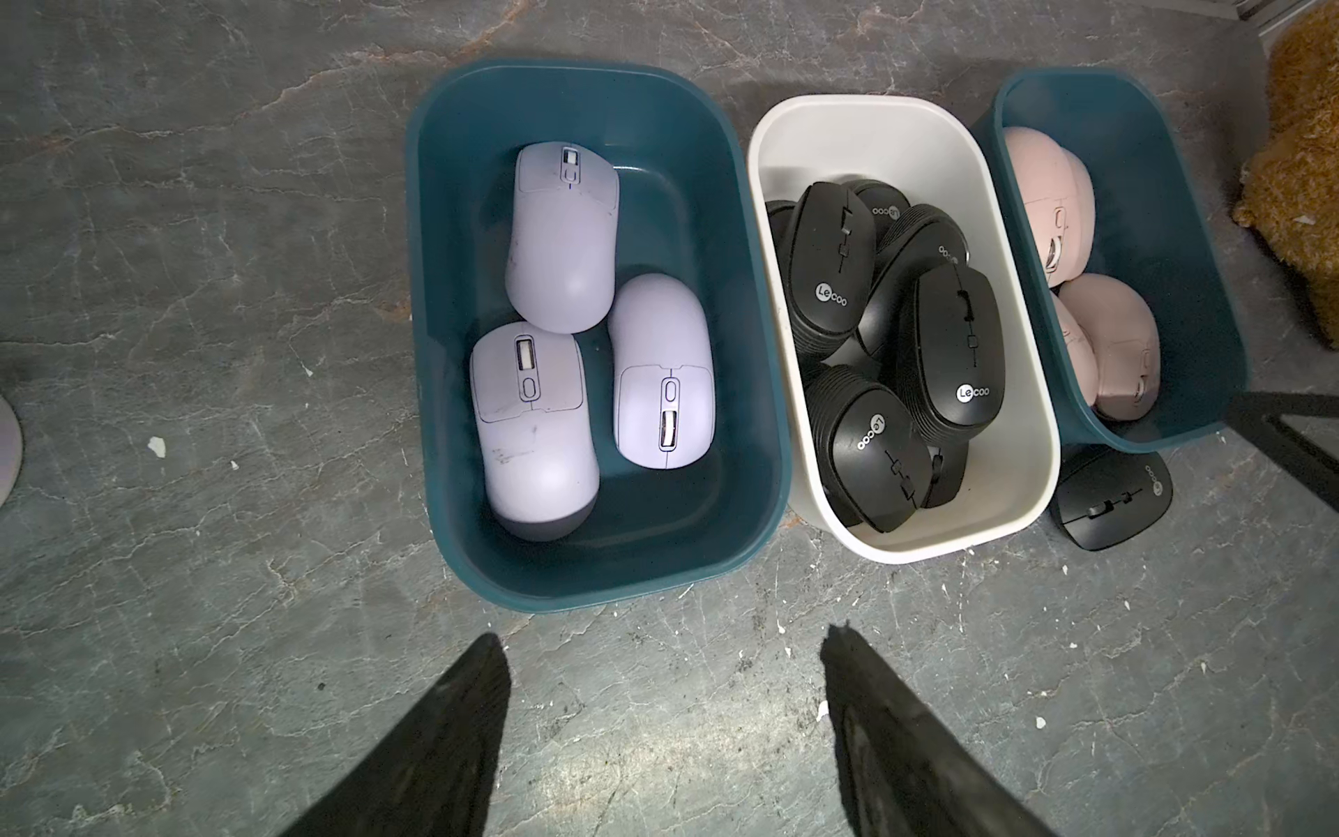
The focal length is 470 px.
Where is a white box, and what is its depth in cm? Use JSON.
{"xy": [820, 137], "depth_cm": 29.5}
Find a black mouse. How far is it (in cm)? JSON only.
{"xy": [1113, 489], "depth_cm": 32.3}
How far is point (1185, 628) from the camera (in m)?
0.35
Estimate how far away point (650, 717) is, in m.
0.26
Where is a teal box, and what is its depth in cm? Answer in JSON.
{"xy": [681, 524], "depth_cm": 27.3}
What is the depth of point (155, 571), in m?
0.22
